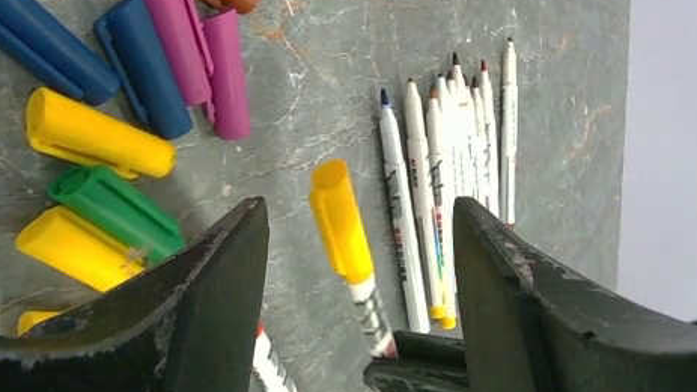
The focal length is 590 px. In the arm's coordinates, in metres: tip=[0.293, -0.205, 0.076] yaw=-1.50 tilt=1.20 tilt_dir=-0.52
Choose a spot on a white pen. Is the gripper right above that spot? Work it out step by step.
White pen: pixel (420, 172)
Spot straight below the gripper: (188, 196)
Offset right in the image ≈ 0.134 m
Offset up in the image ≈ 0.001 m
Image right, in the arm's axes = (cos(yaw), sin(yaw)) = (cos(-1.50), sin(-1.50)) = (0.071, -0.997)
Image up, in the arm's axes = (-sin(yaw), cos(yaw)) = (0.997, 0.071)
Move = offset right × image right + offset up × image up = 0.134 × (0.071, -0.997) + 0.001 × (0.997, 0.071) = (0.011, -0.134) m
Goal = tip + move = (0.293, -0.205) + (0.011, -0.134) = (0.304, -0.339) m
Length of the move = √(0.011² + (-0.134)²) = 0.134 m
Lined up (within 0.02 m)? 0.134 ≥ 0.02, so no
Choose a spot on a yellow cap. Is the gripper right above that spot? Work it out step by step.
Yellow cap: pixel (336, 213)
Spot straight below the gripper: (188, 196)
Offset right in the image ≈ 0.015 m
Offset up in the image ≈ -0.003 m
Image right, in the arm's axes = (cos(yaw), sin(yaw)) = (cos(-1.50), sin(-1.50)) = (0.071, -0.997)
Image up, in the arm's axes = (-sin(yaw), cos(yaw)) = (0.997, 0.071)
Move = offset right × image right + offset up × image up = 0.015 × (0.071, -0.997) + (-0.003) × (0.997, 0.071) = (-0.002, -0.015) m
Goal = tip + move = (0.293, -0.205) + (-0.002, -0.015) = (0.291, -0.220) m
Length of the move = √((-0.002)² + (-0.015)²) = 0.015 m
Lined up (within 0.02 m)? 0.015 < 0.02, so yes
